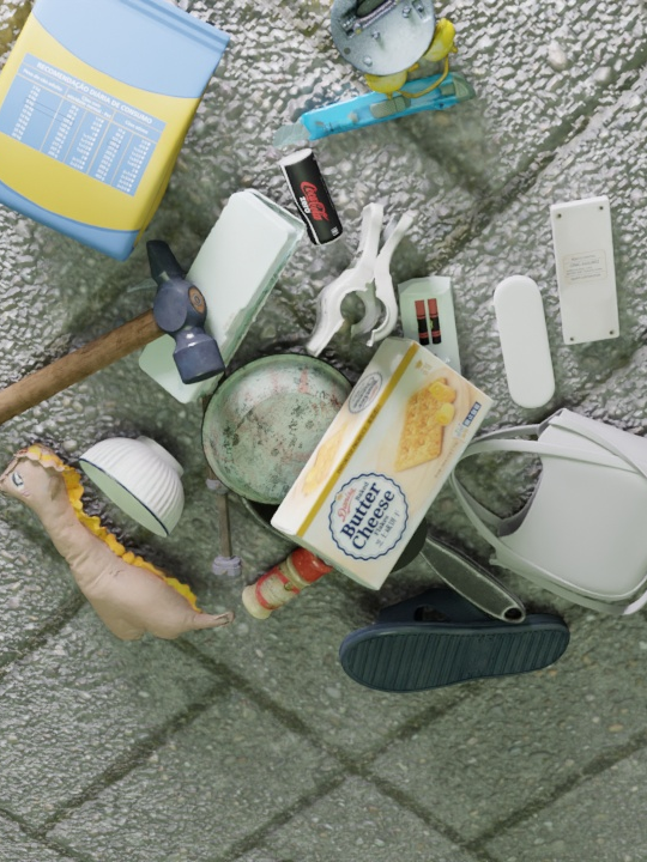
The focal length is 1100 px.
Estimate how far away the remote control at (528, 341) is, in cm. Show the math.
Edge pixels: (512, 275), (537, 408)
Actual size across the view ~ 12.7 cm
Apparent size = sqrt((537 - 512)**2 + (408 - 275)**2) = 135 px
Depth = focal length * actual size / apparent size = 1100 * 12.7 / 135 = 103.5 cm
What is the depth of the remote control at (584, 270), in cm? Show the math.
Edge pixels: (578, 199), (594, 341)
Actual size across the view ~ 13.0 cm
Apparent size = sqrt((594 - 578)**2 + (341 - 199)**2) = 143 px
Depth = focal length * actual size / apparent size = 1100 * 13.0 / 143 = 100.0 cm
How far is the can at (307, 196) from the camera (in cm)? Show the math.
Edge pixels: (293, 152), (329, 242)
Actual size across the view ~ 8.6 cm
Apparent size = sqrt((329 - 293)**2 + (242 - 152)**2) = 97 px
Depth = focal length * actual size / apparent size = 1100 * 8.6 / 97 = 97.5 cm
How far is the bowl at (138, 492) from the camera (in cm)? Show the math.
Edge pixels: (87, 449), (178, 521)
Actual size across the view ~ 11.7 cm
Apparent size = sqrt((178 - 87)**2 + (521 - 449)**2) = 116 px
Depth = focal length * actual size / apparent size = 1100 * 11.7 / 116 = 110.9 cm
